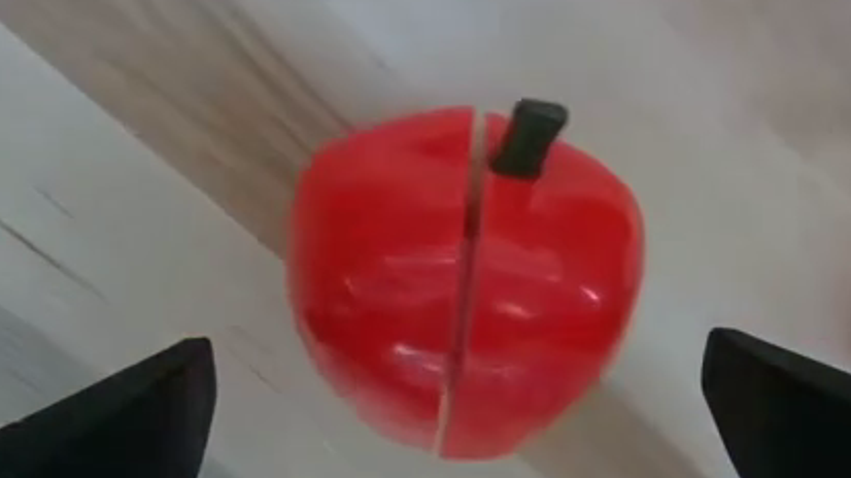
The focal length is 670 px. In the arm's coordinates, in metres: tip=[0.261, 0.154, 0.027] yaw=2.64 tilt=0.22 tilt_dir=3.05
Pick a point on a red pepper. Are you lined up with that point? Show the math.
Red pepper: at (466, 279)
Going straight down, the gripper lands at: (458, 363)
Gap right in the image: about -0.003 m
Gap up in the image: about 0.018 m
Image right, in the arm's axes = (cos(yaw), sin(yaw)) = (cos(2.64), sin(2.64)) = (-0.877, 0.481)
Image up, in the arm's axes = (-sin(yaw), cos(yaw)) = (-0.481, -0.877)
Move = gap right * image right + gap up * image up = -0.003 * (-0.877, 0.481) + 0.018 * (-0.481, -0.877) = (-0.006, -0.017) m
Target = tip + move = (0.261, 0.154) + (-0.006, -0.017) = (0.255, 0.137) m
Length of the move = sqrt((-0.006)^2 + (-0.017)^2) = 0.018 m
Lined up (within 0.02 m)? 0.018 < 0.02, so yes
